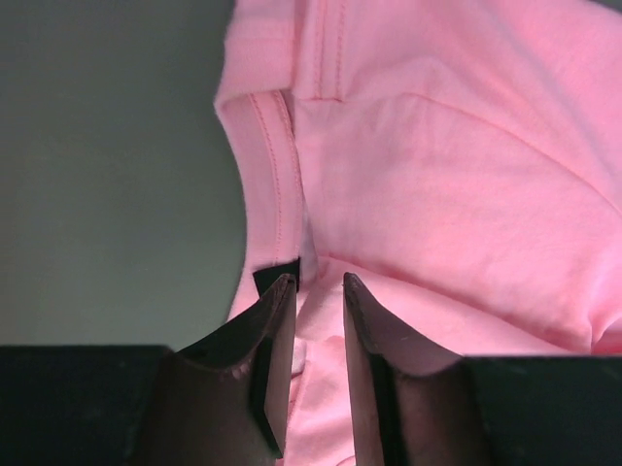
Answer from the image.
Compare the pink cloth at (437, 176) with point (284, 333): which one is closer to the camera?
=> Point (284, 333).
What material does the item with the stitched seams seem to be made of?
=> It seems to be made of soft woven or knitted fabric.
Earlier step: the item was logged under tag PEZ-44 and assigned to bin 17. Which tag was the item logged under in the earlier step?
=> PEZ-44
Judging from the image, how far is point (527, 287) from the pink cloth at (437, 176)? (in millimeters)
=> 86 mm.
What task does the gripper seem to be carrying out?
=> It seems to be handling or folding a pink garment on a dark surface.
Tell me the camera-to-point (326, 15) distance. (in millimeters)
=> 116 mm.
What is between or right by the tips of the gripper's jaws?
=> A fold of pink fabric
